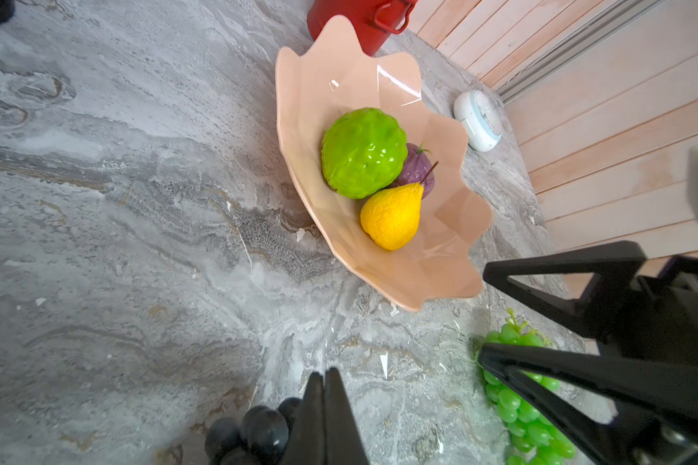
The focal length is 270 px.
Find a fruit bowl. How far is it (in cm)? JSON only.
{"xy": [332, 80], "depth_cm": 25.9}
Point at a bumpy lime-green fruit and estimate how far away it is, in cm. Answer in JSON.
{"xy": [364, 152], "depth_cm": 21.4}
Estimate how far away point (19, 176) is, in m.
0.146
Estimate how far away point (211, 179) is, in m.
0.204
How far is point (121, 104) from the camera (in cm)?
18.4
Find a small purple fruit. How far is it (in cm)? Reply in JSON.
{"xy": [415, 169], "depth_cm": 25.8}
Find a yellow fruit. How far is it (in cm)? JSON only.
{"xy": [391, 207], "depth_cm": 23.0}
